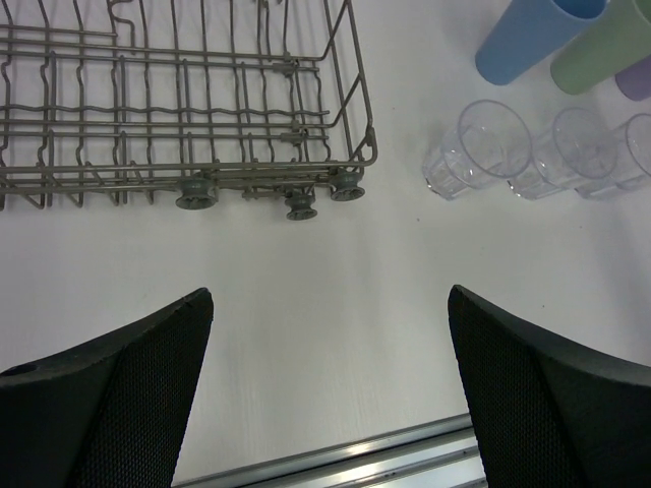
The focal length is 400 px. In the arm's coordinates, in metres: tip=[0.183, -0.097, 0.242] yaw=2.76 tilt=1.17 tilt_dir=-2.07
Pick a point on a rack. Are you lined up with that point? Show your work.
Rack: at (195, 99)
Going straight down, the gripper lands at: (263, 332)
Error right in the image ≈ -0.078 m
Error up in the image ≈ 0.230 m
Image right, in the arm's axes = (cos(yaw), sin(yaw)) = (cos(2.76), sin(2.76)) = (-0.928, 0.372)
Image up, in the arm's axes = (-sin(yaw), cos(yaw)) = (-0.372, -0.928)
Move = error right * image right + error up * image up = -0.078 * (-0.928, 0.372) + 0.230 * (-0.372, -0.928) = (-0.013, -0.242) m
Goal = tip + move = (0.183, -0.097) + (-0.013, -0.242) = (0.170, -0.339) m
Length of the move = sqrt((-0.013)^2 + (-0.242)^2) = 0.242 m
Lined up (within 0.02 m)? 0.242 >= 0.02, so no
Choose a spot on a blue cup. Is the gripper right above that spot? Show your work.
Blue cup: at (534, 27)
Going straight down, the gripper lands at: (263, 332)
Error right in the image ≈ 0.262 m
Error up in the image ≈ 0.313 m
Image right, in the arm's axes = (cos(yaw), sin(yaw)) = (cos(2.76), sin(2.76)) = (-0.928, 0.372)
Image up, in the arm's axes = (-sin(yaw), cos(yaw)) = (-0.372, -0.928)
Move = error right * image right + error up * image up = 0.262 * (-0.928, 0.372) + 0.313 * (-0.372, -0.928) = (-0.360, -0.193) m
Goal = tip + move = (0.183, -0.097) + (-0.360, -0.193) = (-0.177, -0.290) m
Length of the move = sqrt((-0.360)^2 + (-0.193)^2) = 0.408 m
Lined up (within 0.02 m)? 0.408 >= 0.02, so no
